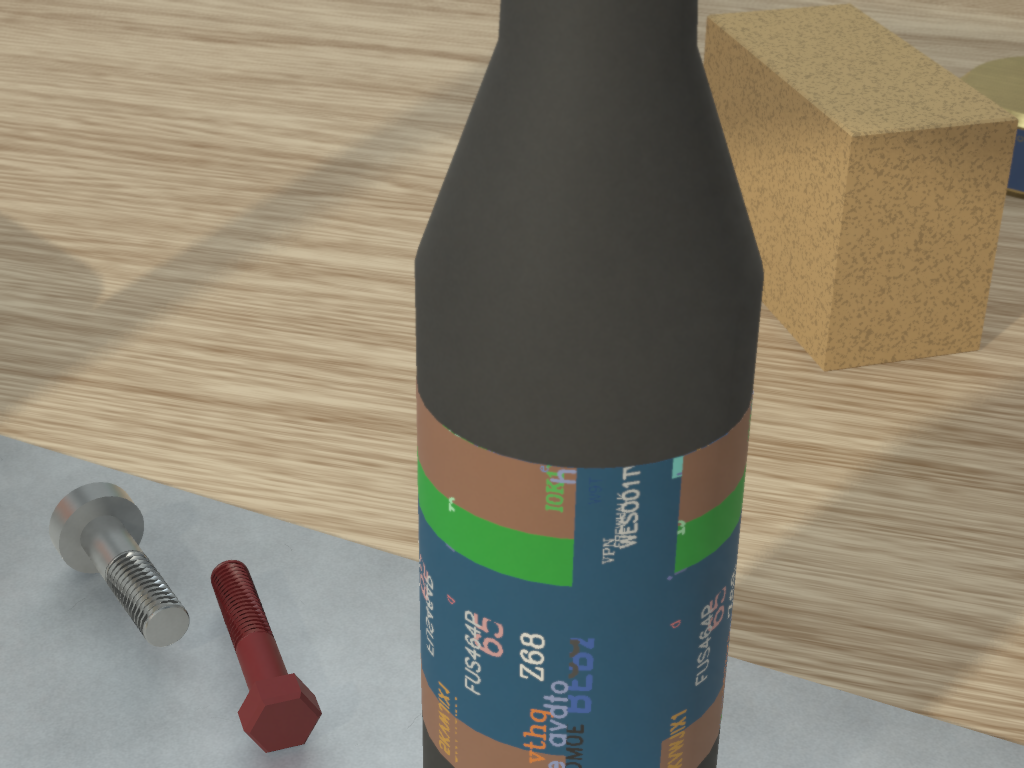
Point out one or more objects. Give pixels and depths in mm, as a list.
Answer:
- bolt (262, 665): 395 mm

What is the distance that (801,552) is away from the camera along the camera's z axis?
47.4cm

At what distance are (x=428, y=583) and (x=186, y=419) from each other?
0.765ft

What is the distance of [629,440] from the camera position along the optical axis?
27.9cm

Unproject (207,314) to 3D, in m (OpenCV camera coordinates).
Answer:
(-0.105, -0.024, 0.591)

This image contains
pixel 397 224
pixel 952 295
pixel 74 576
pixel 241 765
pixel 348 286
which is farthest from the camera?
pixel 397 224

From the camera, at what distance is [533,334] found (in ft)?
0.887

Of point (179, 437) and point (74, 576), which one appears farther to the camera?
point (179, 437)

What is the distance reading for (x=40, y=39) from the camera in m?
0.836

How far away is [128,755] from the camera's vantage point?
387mm

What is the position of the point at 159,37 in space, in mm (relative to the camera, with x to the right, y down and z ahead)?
(-173, -170, 841)

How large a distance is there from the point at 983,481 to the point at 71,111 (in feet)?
1.447

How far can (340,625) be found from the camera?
0.428 meters

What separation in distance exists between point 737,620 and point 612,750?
14.2 centimetres

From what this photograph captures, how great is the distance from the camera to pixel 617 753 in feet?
1.025

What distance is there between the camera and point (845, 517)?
0.489 metres

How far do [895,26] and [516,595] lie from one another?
0.644m

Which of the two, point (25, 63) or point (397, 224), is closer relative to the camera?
point (397, 224)
